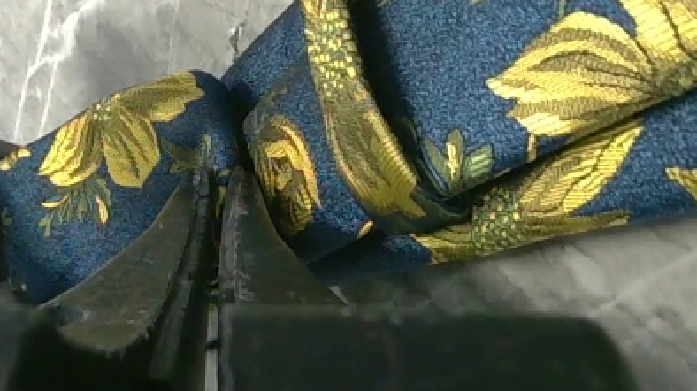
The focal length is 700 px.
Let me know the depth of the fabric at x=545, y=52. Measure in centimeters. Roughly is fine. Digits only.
8

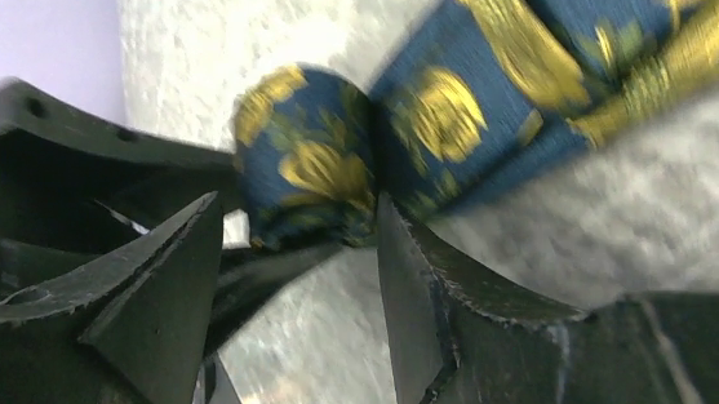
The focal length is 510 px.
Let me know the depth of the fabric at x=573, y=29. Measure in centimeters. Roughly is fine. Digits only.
10

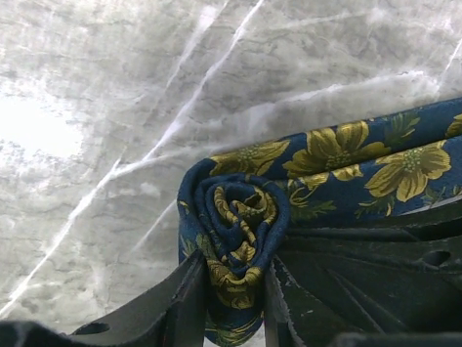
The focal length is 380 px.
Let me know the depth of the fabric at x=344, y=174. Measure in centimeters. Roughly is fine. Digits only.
17

